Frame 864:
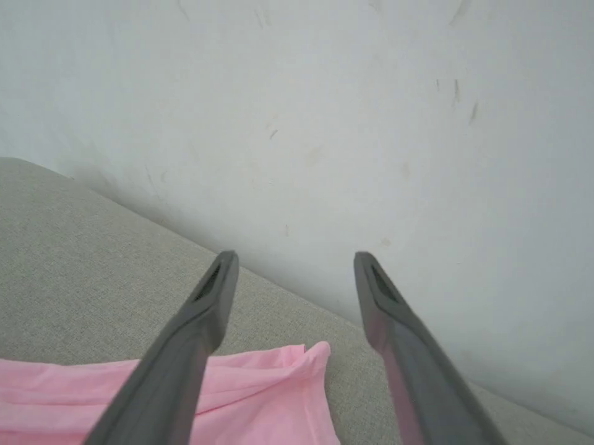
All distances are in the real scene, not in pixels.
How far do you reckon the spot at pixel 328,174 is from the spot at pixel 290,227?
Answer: Approximately 101 mm.
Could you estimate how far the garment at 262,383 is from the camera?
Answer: Approximately 228 mm.
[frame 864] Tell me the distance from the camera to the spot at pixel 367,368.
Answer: Approximately 249 mm.
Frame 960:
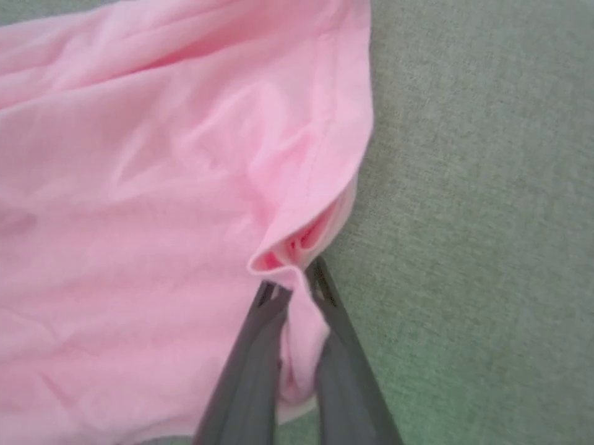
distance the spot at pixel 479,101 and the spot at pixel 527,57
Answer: Approximately 25 mm.
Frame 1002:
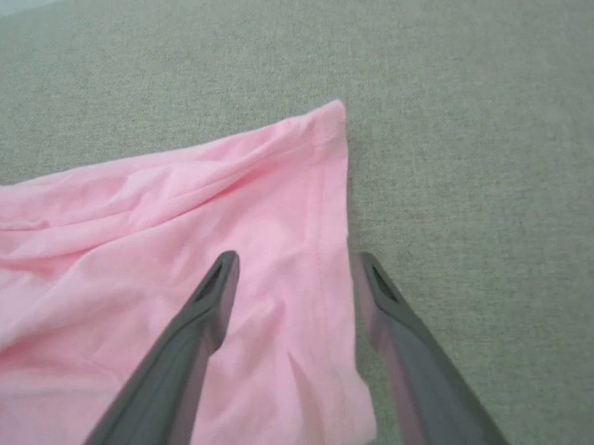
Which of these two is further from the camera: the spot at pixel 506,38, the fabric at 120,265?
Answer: The spot at pixel 506,38.
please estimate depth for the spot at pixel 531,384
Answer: Approximately 111 mm.
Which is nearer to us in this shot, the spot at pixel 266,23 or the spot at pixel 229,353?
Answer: The spot at pixel 229,353.
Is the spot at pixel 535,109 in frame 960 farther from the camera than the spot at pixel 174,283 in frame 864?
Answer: No.
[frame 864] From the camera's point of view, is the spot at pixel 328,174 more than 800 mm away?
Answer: No.
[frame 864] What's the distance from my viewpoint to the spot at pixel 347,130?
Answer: Approximately 291 mm.
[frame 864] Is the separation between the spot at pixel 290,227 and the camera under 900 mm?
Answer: Yes.
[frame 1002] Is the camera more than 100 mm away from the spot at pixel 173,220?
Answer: Yes.
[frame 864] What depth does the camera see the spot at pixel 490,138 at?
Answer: Approximately 231 mm.
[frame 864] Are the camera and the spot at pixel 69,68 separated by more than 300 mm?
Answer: Yes.
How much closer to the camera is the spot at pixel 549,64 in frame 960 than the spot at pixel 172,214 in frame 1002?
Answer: 51 mm.
